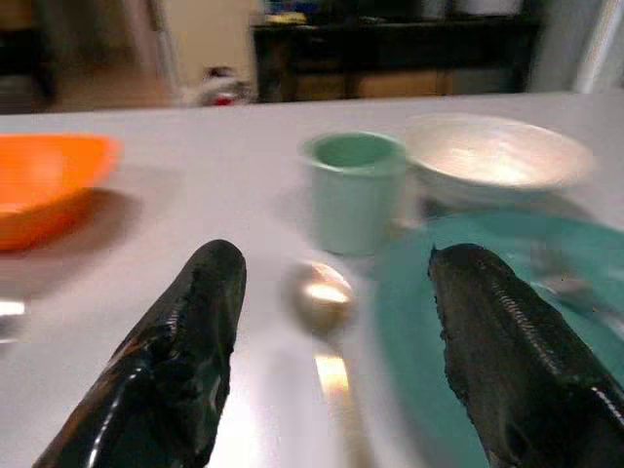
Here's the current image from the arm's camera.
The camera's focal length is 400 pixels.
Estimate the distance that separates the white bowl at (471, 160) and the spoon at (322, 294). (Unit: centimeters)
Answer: 23 centimeters
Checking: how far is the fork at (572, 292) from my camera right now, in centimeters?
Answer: 26 centimeters
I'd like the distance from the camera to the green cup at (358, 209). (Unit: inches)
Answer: 12 inches
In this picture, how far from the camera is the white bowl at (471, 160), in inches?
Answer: 16 inches
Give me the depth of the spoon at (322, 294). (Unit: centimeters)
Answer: 28 centimeters
